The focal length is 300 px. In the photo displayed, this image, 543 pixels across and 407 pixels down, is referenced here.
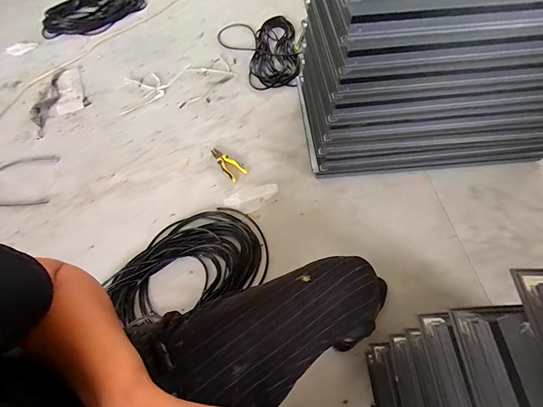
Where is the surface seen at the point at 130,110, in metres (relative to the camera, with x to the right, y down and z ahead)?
(-0.629, -0.414, 1.357)

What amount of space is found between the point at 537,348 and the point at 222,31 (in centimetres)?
181.7

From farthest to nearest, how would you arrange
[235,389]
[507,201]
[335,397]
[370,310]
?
[507,201] > [335,397] > [370,310] > [235,389]

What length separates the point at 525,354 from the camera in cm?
28.8

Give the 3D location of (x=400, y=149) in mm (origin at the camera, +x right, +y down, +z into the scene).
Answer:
(463, -193, 1071)

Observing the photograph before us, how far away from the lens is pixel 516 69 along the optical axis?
2.715 feet

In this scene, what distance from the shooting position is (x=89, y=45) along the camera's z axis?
4.970 ft

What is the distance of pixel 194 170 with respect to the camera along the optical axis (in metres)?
1.203

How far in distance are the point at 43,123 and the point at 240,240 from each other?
3.202 feet

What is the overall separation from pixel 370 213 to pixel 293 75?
0.804 meters

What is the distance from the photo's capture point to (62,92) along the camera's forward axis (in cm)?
137.3

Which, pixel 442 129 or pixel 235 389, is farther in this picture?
pixel 442 129

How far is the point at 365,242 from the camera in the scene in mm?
1017

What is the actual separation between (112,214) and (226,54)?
3.238ft

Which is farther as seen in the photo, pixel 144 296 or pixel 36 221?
pixel 36 221

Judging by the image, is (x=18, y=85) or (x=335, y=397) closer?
(x=335, y=397)

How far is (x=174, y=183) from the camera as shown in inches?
45.99

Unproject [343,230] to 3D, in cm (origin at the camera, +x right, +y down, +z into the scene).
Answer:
(25.2, 9.4, 104.7)

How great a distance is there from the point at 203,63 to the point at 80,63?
575 millimetres

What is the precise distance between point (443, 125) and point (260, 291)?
2.903ft

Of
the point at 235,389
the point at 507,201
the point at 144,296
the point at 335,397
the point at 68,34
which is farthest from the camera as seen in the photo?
the point at 68,34

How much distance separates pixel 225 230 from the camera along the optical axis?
105.4 centimetres

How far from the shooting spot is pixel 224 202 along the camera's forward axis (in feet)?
3.626
